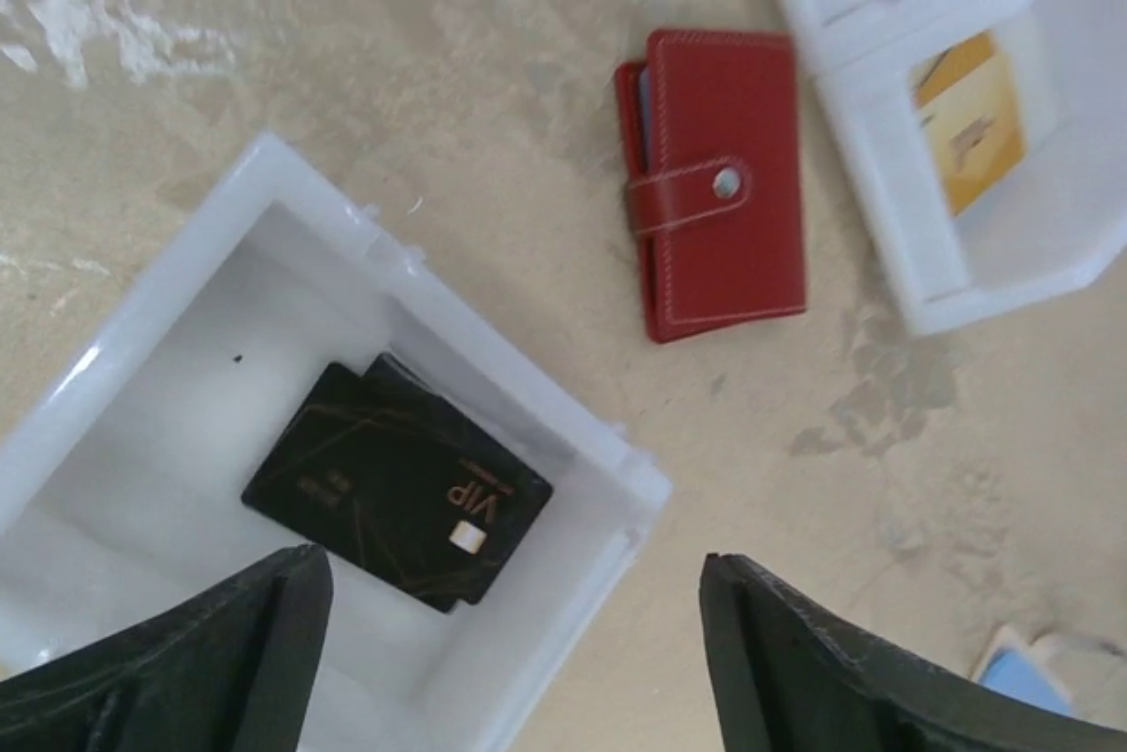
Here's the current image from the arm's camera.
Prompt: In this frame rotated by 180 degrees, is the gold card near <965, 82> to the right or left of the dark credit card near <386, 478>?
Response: left

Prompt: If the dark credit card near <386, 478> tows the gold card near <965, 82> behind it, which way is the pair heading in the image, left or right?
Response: left

